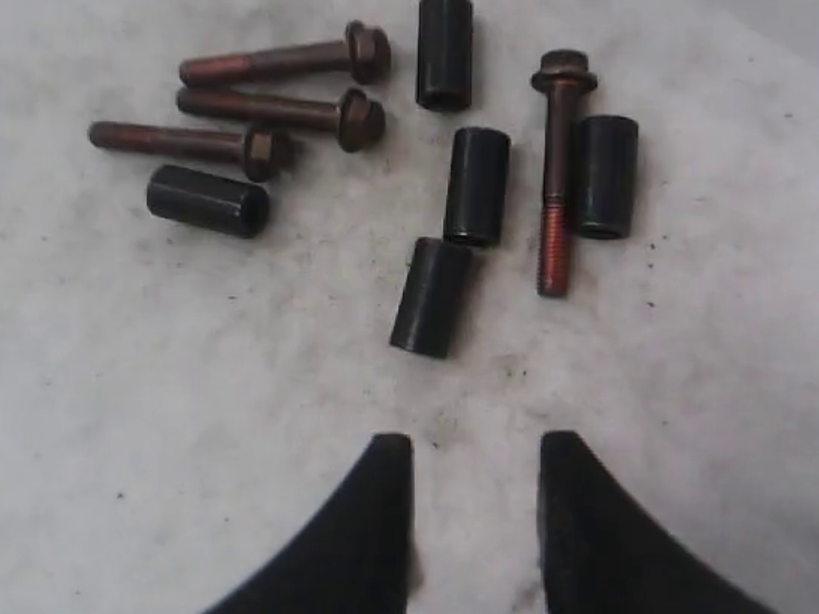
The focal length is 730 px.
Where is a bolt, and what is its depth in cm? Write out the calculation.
Pixel: (563, 78)
Edge pixels: (564, 50), (564, 297)
Apparent size = 297 − 50 = 247 px
True size ≈ 7.0 cm
Depth = focal length × true size ÷ apparent size = 730 × 7.0 ÷ 247 = 20.7 cm
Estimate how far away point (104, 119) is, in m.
0.246
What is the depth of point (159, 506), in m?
0.223
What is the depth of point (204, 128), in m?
0.239
